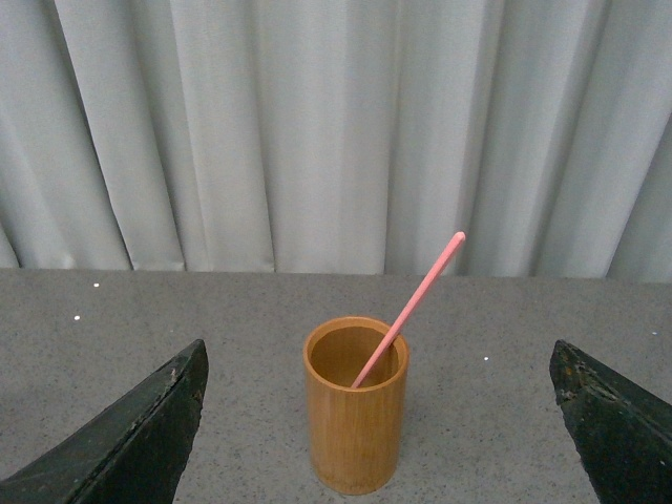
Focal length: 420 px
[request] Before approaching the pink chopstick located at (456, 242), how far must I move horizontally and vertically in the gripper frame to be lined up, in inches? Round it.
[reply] 3 in to the right; 3 in down
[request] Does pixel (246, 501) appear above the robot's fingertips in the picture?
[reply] no
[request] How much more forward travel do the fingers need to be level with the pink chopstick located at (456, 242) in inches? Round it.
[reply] 7 in
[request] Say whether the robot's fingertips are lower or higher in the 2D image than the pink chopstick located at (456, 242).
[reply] lower
